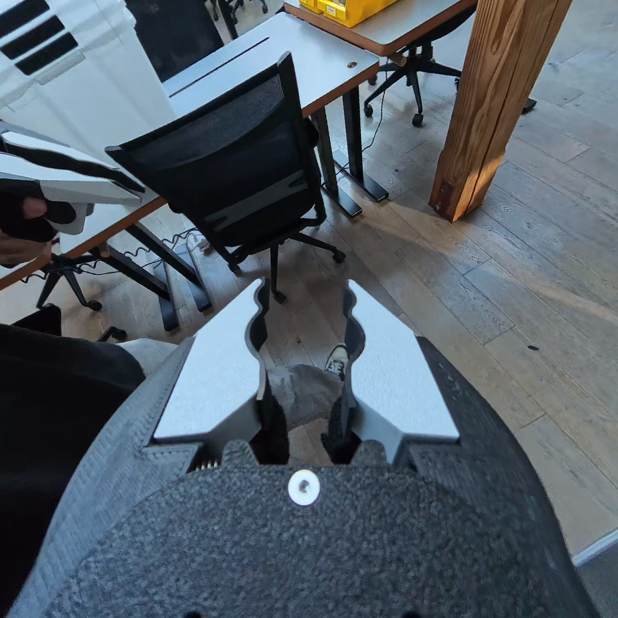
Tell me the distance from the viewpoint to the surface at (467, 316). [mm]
Looks like 1157mm.
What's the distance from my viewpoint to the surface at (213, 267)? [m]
Maybe 1.632m.
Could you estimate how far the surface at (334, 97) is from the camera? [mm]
It's 862mm away.
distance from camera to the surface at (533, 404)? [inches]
38.3in from the camera.
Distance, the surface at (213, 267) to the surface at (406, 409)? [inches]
~67.2in
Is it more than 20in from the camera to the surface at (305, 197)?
Yep
